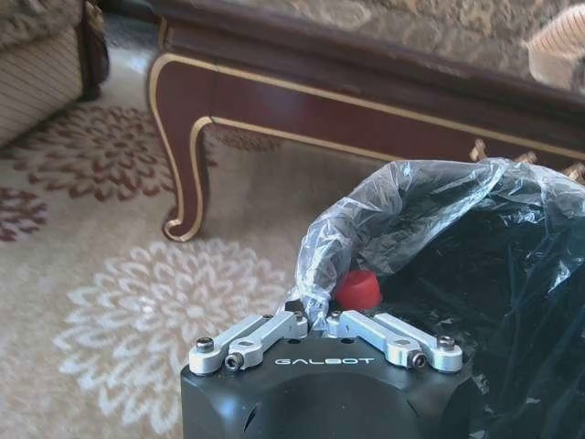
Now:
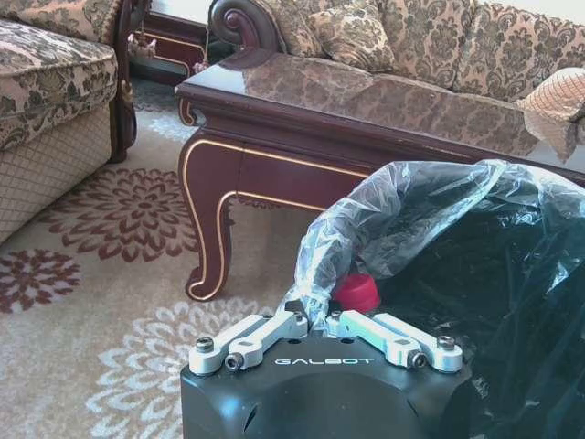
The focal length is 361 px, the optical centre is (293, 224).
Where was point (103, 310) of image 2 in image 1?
[73, 249]
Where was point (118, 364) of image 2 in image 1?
[88, 303]
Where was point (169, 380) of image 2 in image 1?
[144, 318]
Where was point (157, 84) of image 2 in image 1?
[136, 21]
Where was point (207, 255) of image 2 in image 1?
[184, 192]
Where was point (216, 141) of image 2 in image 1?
[186, 57]
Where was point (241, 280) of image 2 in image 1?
[222, 221]
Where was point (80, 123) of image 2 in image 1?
[41, 49]
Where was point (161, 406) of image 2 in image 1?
[134, 344]
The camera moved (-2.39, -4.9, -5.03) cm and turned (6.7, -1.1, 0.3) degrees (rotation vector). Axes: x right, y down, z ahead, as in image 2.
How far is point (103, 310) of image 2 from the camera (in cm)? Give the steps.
Match in image 1: (73, 249)
Lens distortion: small
Corrected for the turn = (73, 249) rotated by (-6.7, 1.1, -0.3) degrees = (79, 293)
Shift in x = 79 - 103 = -24 px
Pixels from centre = 79 - 293 = -214 px
Depth = (focal length * move right - pixels from centre * move ahead) / shift = (361 * (-2.39) - (-214) * (-5.03)) / (-24) = (-862.79 - 1076.42) / (-24) = -1939.21 / (-24) = 80.8 cm
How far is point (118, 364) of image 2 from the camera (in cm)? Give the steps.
Match in image 1: (88, 303)
Lens distortion: small
Corrected for the turn = (88, 303) rotated by (-6.7, 1.1, -0.3) degrees = (91, 349)
Shift in x = 91 - 118 = -27 px
Pixels from centre = 91 - 293 = -202 px
Depth = (focal length * move right - pixels from centre * move ahead) / shift = (361 * (-2.39) - (-202) * (-5.03)) / (-27) = (-862.79 - 1016.06) / (-27) = -1878.85 / (-27) = 69.6 cm
